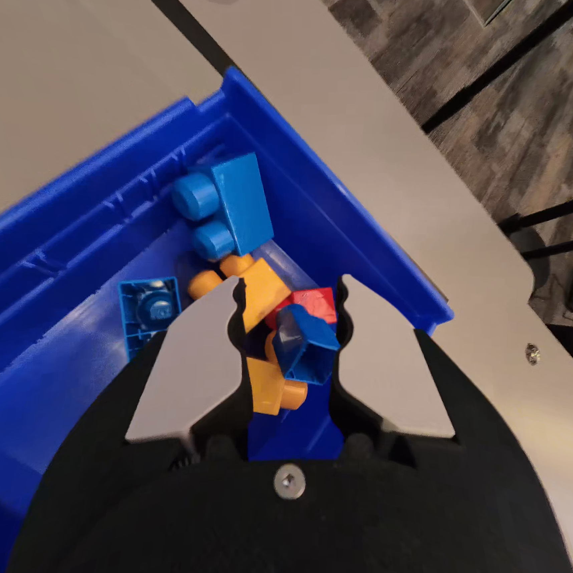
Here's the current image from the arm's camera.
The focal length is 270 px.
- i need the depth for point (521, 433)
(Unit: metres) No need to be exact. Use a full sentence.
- Point (521, 433) lies at roughly 0.38m from the camera.
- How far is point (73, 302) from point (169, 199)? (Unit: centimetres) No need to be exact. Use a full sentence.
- Point (73, 302) and point (169, 199) are 10cm apart.
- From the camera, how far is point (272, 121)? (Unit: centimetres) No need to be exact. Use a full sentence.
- The range from the camera to point (272, 121) is 16cm.
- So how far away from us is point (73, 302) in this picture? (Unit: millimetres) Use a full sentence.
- From where the picture was taken, point (73, 302) is about 188mm away.
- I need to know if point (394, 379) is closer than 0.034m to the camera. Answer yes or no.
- no
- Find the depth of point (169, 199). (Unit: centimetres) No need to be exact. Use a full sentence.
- Point (169, 199) lies at roughly 19cm from the camera.
